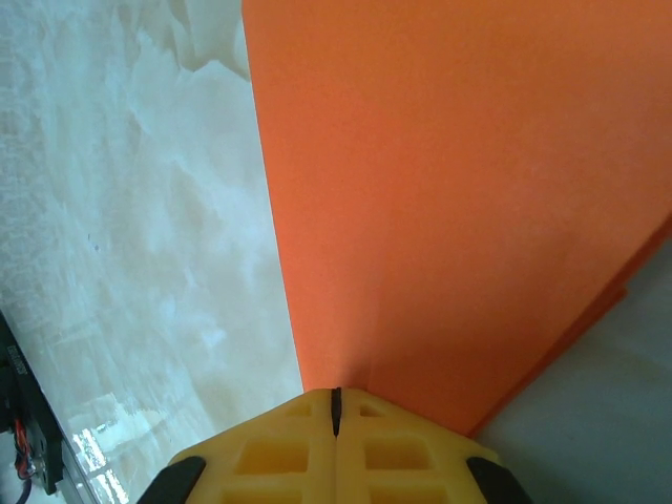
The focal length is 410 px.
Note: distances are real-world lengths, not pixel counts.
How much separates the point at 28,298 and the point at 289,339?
0.979 feet

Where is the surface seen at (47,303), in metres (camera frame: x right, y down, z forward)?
(-0.191, 0.031, 0.271)

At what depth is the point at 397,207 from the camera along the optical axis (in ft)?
0.252

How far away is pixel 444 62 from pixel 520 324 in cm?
4.4

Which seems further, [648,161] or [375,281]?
[375,281]

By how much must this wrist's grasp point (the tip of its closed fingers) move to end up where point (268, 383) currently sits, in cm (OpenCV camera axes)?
(-2.0, 0.0, 2.2)

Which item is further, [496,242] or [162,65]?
[162,65]

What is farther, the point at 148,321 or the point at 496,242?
the point at 148,321

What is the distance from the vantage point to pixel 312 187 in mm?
91

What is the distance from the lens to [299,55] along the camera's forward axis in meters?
0.087

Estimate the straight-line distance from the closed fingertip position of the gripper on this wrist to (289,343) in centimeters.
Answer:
2.2

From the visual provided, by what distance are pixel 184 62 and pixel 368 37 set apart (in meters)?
0.068

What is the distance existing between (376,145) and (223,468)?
61mm

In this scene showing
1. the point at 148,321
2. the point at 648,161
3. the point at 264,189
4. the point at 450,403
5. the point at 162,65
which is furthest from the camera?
the point at 148,321

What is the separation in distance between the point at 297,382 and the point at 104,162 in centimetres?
12.9

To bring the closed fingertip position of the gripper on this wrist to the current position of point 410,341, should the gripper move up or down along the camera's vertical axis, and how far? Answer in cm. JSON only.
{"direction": "up", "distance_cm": 1.9}

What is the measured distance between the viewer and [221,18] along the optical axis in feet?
0.343

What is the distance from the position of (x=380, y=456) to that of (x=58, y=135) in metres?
0.220

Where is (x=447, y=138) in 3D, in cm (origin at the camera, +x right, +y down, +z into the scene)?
(1.8, -2.0, 6.8)

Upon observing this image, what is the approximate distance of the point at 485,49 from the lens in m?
0.062

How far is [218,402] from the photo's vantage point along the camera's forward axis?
136 millimetres

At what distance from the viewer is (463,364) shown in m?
0.072

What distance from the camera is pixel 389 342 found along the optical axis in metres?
0.082

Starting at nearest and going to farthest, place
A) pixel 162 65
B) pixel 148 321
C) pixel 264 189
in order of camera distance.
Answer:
pixel 264 189 → pixel 162 65 → pixel 148 321

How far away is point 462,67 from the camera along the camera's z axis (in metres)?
0.065

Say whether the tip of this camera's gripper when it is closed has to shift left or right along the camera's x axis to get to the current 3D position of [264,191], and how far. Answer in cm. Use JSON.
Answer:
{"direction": "left", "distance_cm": 1.9}

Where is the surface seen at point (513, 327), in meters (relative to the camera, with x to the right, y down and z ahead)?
(0.028, 0.011, 0.065)
